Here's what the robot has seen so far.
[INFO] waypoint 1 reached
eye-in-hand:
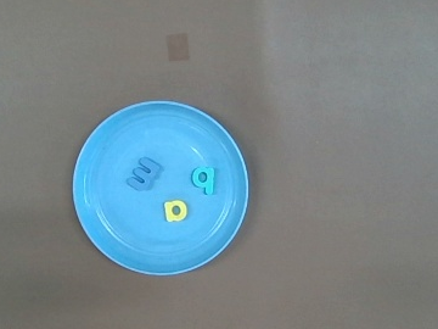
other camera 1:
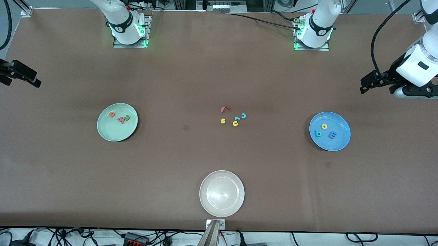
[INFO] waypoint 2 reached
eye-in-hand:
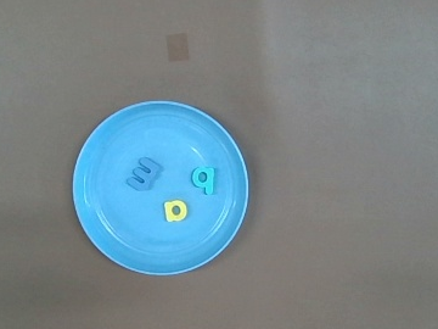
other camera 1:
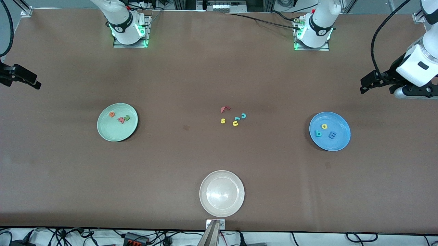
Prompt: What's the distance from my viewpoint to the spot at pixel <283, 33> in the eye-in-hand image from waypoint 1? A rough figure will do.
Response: 22 in

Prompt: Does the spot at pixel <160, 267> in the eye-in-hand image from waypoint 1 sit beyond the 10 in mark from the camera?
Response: yes

